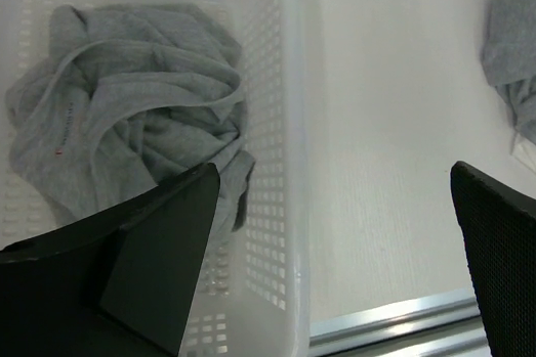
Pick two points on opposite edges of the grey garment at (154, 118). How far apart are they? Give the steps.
Physical size ≈ 17.5 cm
Opposite edges: (8, 90), (240, 135)
Size in pixels = sqrt((240 - 8)^2 + (135 - 90)^2) = 236 px
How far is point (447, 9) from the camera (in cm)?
45.2
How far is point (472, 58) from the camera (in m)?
0.451
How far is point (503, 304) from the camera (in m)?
0.102
